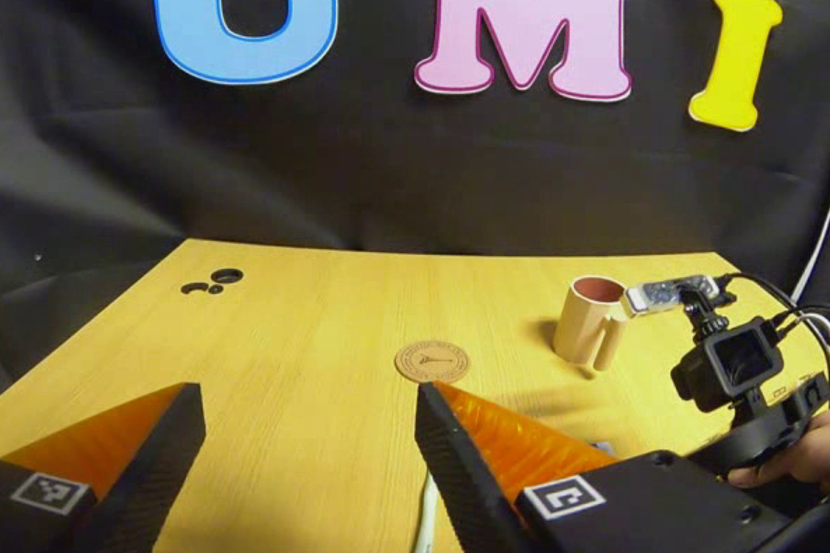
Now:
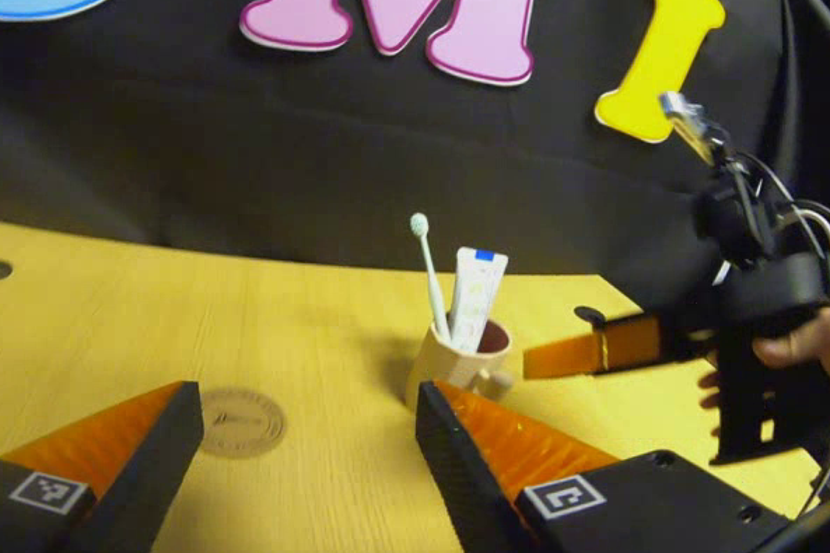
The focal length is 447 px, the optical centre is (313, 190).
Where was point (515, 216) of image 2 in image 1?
[637, 205]
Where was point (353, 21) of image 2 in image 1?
[493, 68]
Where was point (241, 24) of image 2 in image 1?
[415, 79]
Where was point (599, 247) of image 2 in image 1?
[710, 227]
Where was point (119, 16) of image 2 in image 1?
[320, 78]
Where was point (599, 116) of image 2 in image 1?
[693, 115]
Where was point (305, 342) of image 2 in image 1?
[480, 311]
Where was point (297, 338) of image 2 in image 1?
[474, 309]
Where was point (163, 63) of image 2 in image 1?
[357, 111]
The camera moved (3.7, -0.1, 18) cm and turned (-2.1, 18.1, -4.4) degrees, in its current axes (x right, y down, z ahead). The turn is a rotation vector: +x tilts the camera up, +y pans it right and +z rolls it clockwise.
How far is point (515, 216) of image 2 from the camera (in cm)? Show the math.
Same point in image 1: (637, 205)
Lens distortion: too large to triangulate
Estimated depth: about 61.6 cm
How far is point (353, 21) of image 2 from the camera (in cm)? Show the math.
Same point in image 1: (493, 68)
Lens distortion: too large to triangulate
Estimated depth: about 46.2 cm
